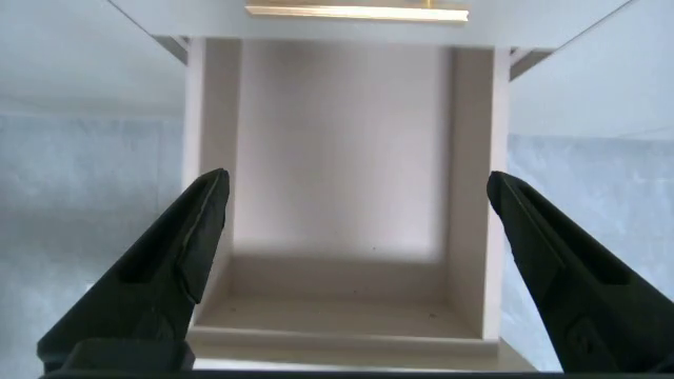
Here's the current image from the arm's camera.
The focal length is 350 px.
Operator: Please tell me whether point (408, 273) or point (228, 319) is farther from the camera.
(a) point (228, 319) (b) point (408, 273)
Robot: b
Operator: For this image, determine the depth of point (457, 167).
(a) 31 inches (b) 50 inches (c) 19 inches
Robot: c
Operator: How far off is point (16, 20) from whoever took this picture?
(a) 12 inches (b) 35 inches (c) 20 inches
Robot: a
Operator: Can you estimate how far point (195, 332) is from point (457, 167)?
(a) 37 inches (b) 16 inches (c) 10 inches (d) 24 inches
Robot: b
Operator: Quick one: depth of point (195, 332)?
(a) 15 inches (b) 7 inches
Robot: a
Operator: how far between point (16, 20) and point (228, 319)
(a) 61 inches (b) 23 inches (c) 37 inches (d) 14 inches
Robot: d
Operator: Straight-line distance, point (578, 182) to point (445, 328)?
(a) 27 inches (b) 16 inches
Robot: a
